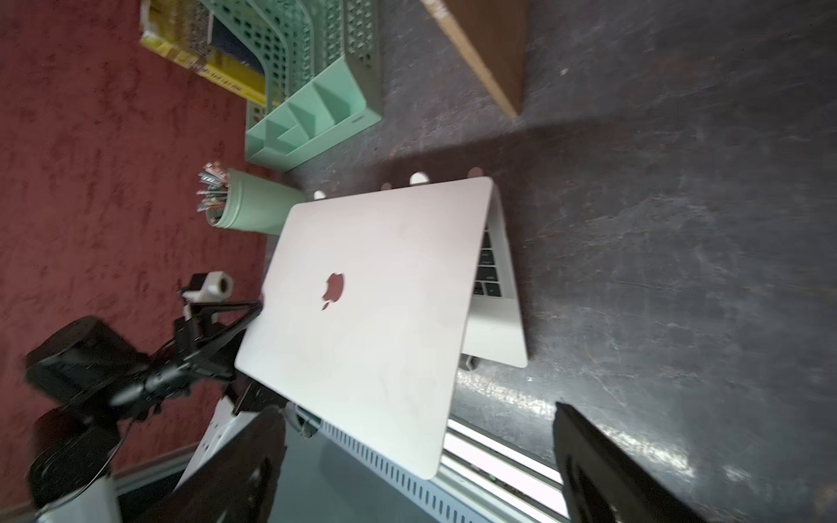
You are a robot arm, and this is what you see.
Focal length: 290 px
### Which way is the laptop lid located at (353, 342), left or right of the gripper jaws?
left

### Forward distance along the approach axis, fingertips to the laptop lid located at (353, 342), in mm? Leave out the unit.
143

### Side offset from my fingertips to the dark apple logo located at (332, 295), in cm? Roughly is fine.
9 left

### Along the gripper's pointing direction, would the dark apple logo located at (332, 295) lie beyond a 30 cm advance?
No.

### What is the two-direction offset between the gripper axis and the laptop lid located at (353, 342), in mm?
56 left / 97 down

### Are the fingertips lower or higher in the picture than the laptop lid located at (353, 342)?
Lower.

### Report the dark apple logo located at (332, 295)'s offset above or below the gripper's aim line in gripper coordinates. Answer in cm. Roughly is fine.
8 down

